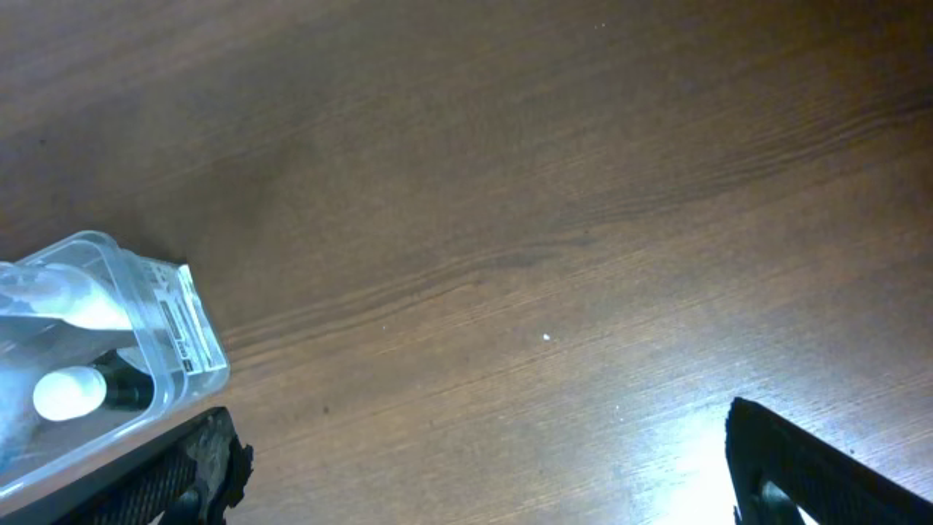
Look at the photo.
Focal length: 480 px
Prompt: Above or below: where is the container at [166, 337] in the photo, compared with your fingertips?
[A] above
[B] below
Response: [A]

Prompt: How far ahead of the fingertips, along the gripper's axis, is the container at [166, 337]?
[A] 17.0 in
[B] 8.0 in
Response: [B]

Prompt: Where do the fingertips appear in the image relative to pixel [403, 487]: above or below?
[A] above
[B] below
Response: [A]

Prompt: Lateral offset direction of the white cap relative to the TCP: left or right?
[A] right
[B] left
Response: [B]

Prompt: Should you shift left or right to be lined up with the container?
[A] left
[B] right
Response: [A]

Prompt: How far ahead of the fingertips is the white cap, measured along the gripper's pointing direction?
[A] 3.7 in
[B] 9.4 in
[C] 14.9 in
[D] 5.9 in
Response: [D]

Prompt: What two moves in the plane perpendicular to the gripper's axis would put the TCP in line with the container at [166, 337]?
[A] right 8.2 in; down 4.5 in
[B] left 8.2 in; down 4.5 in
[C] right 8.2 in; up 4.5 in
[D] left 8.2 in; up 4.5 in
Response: [B]

